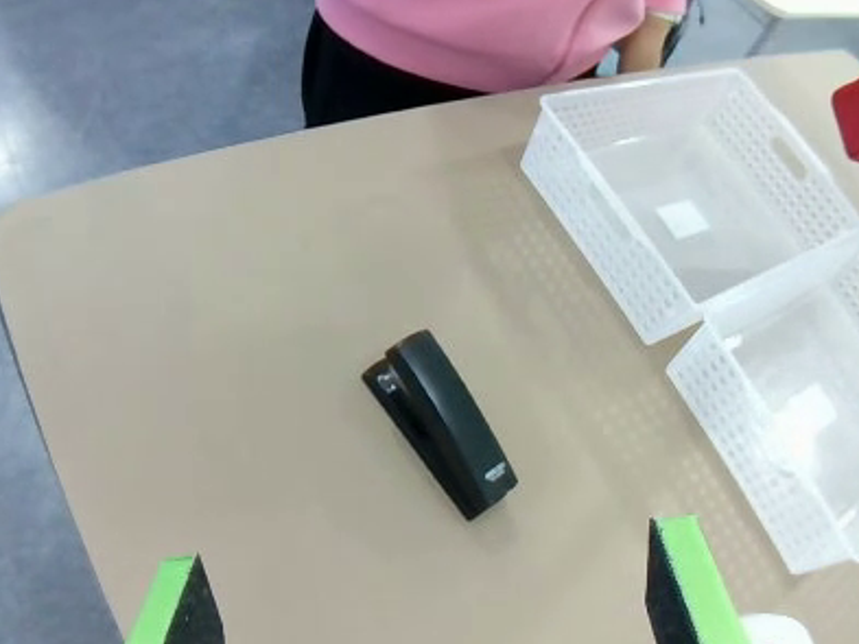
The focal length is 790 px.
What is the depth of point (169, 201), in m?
0.554
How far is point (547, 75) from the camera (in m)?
0.806
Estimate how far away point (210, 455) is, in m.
0.468
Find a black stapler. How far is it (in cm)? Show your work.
Position in the image: (414, 380)
Endpoints: (392, 349), (502, 499)
Span in pixels = √((502 − 392)² + (499 − 349)²) = 186 px
Actual span ≈ 11.2 cm
Distance = focal length × actual span ÷ span in pixels = 790 × 11.2 ÷ 186 = 47.6 cm
